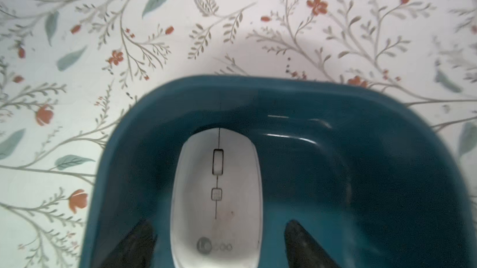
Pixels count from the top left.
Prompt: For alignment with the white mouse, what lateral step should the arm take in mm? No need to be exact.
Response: left: 1 millimetre

